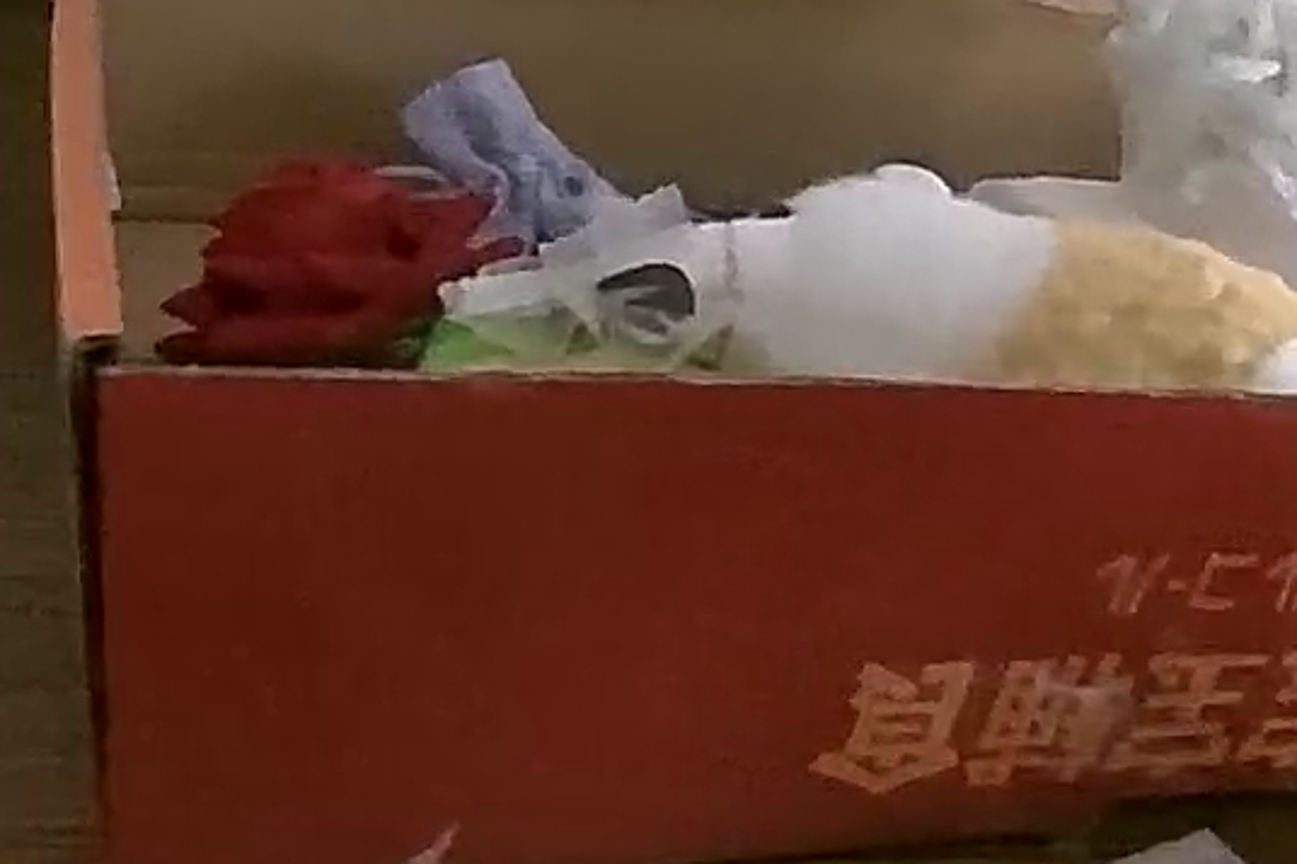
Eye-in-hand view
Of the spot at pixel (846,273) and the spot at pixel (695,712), the spot at pixel (695,712) is lower.
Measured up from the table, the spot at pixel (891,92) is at 4.2 centimeters.
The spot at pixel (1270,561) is 5.0 centimeters above the table.
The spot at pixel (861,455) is 6.6 centimeters above the table.
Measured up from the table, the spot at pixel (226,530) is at 5.8 centimeters.
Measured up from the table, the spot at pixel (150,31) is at 4.7 centimeters.
